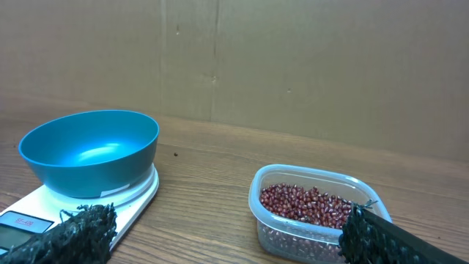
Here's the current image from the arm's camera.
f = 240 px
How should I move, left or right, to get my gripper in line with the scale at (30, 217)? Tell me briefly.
Left!
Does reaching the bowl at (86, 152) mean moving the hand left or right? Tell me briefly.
My answer: left.
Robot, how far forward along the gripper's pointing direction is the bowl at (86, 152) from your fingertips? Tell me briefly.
The bowl at (86, 152): 25.3 centimeters.
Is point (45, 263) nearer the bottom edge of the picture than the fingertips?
Yes.
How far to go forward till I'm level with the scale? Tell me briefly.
14.4 centimeters forward.
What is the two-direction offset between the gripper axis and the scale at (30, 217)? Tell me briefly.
The gripper should go 24.7 centimeters left and 14.4 centimeters down.
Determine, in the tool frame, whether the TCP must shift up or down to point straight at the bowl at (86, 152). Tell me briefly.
You'd move down.
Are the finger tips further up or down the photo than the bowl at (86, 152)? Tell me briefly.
The finger tips are further down in the photo.
